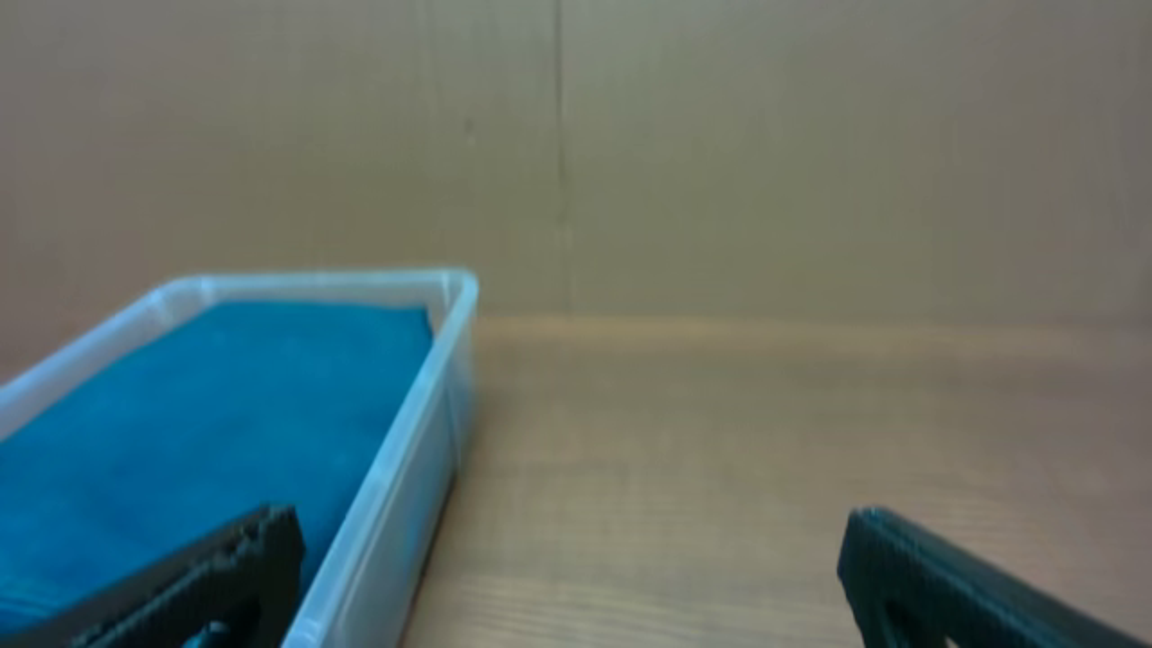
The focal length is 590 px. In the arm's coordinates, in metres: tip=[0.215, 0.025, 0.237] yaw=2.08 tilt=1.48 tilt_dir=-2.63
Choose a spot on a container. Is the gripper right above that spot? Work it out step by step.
Container: pixel (357, 600)
Going straight down, the gripper lands: below the image
Error right in the image ~ -0.105 m
Error up in the image ~ 0.099 m
Image right, in the arm's axes = (cos(yaw), sin(yaw)) = (cos(2.08), sin(2.08)) = (-0.487, 0.873)
Image up, in the arm's axes = (-sin(yaw), cos(yaw)) = (-0.873, -0.487)
Move = error right * image right + error up * image up = -0.105 * (-0.487, 0.873) + 0.099 * (-0.873, -0.487) = (-0.035, -0.140) m
Goal = tip + move = (0.215, 0.025) + (-0.035, -0.140) = (0.180, -0.115) m
Length of the move = sqrt((-0.035)**2 + (-0.140)**2) = 0.144 m
Lined up (within 0.02 m)? 0.144 >= 0.02, so no
